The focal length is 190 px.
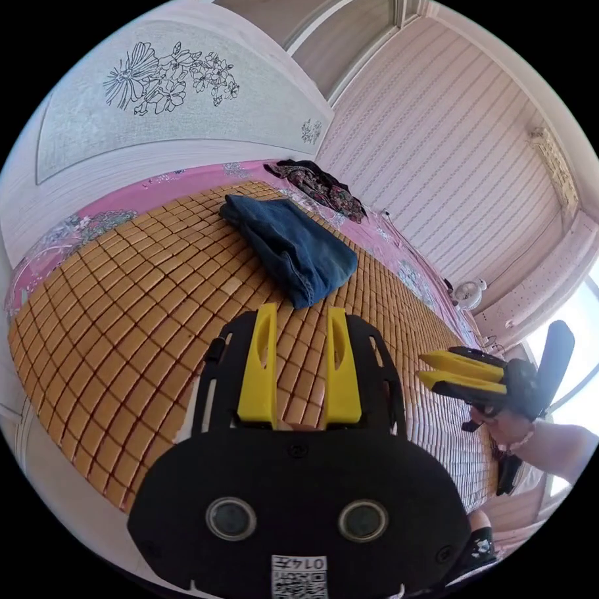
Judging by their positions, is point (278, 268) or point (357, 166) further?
point (357, 166)

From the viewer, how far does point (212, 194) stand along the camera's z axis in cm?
39.2

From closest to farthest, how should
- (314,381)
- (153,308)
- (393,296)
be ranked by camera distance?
1. (153,308)
2. (314,381)
3. (393,296)

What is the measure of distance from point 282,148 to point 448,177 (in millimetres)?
1382

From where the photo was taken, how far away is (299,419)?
0.640 ft

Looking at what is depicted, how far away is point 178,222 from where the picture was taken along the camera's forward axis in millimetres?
286

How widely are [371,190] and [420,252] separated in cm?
70.9

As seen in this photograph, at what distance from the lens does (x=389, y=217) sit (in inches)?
57.61

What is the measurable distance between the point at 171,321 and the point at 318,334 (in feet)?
0.70

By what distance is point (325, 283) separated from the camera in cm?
32.7

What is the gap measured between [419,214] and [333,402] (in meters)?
1.85

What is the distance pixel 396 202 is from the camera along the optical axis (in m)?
1.37

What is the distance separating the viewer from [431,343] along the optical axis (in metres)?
0.51

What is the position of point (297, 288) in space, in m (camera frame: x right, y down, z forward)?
(-0.003, -0.017, 0.280)

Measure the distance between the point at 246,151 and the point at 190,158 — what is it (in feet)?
0.93

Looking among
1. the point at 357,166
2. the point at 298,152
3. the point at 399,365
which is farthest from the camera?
the point at 357,166

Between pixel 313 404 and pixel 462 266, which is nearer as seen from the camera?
pixel 313 404

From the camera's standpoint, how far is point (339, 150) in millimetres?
1241

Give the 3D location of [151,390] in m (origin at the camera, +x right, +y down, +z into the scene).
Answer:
(-0.151, 0.091, 0.138)

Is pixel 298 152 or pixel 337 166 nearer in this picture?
pixel 298 152

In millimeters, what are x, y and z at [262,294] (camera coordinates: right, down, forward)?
(-58, -8, 288)

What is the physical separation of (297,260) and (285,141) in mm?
882

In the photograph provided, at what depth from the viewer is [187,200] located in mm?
334
